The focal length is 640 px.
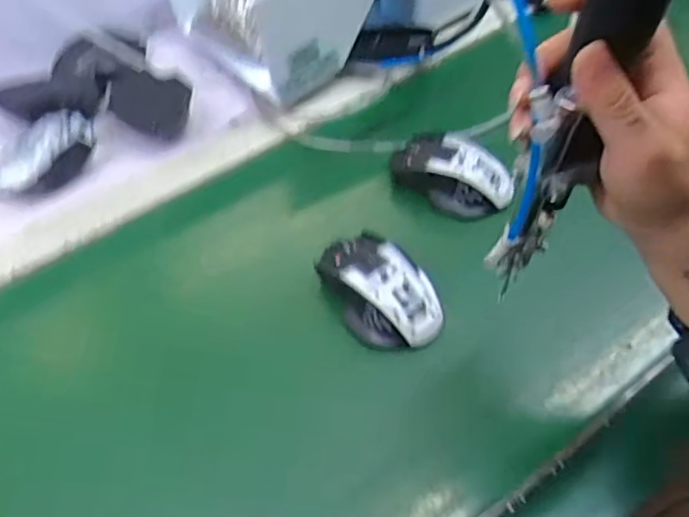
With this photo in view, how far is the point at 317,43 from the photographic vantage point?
65.5cm

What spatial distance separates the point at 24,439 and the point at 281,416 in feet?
0.835

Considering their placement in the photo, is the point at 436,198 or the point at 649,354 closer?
the point at 649,354

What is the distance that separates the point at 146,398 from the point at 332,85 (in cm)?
39.4

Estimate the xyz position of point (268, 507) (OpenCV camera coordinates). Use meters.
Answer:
(-0.081, 0.269, 0.685)

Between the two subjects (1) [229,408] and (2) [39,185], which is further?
(1) [229,408]

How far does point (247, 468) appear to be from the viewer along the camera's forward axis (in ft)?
2.257

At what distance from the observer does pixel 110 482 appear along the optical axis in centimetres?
64.0

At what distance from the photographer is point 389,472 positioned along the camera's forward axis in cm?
71.4

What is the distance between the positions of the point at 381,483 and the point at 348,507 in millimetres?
44

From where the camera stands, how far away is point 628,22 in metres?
0.276

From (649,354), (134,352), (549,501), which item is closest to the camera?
(549,501)

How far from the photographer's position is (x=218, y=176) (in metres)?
0.643

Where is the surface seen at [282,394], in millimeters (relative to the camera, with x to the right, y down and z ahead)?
(-68, 151, 704)

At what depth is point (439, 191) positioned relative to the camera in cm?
58.2

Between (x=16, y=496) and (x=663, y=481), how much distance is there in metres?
0.555

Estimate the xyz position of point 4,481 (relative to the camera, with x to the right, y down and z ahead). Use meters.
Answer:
(-0.319, 0.209, 0.596)

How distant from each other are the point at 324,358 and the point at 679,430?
371 mm

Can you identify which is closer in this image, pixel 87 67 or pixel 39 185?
pixel 39 185

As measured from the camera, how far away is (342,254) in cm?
53.0

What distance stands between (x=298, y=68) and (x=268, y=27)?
1.96 inches

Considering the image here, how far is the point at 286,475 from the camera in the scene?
69.6 centimetres

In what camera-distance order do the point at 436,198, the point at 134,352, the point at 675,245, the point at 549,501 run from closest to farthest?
the point at 675,245 < the point at 549,501 < the point at 436,198 < the point at 134,352
